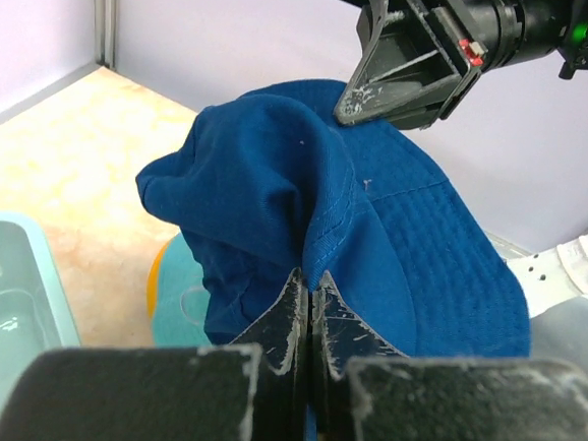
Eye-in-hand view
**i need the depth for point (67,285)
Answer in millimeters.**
Maybe 473 millimeters.

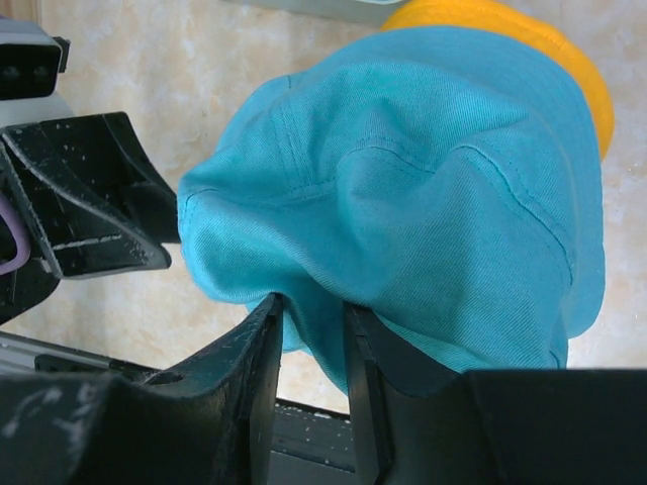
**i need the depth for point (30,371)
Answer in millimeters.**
Maybe 641 millimeters.

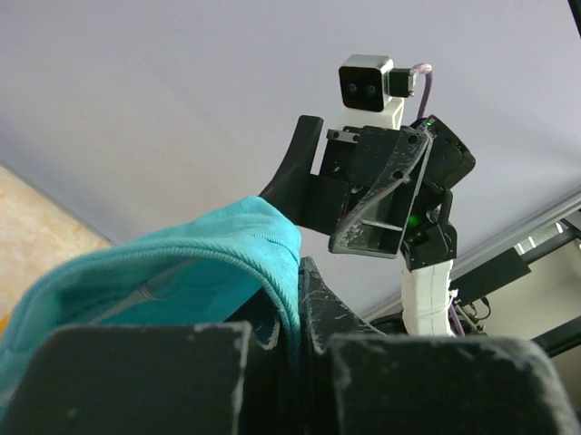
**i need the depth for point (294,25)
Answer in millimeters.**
Maybe 596 millimeters.

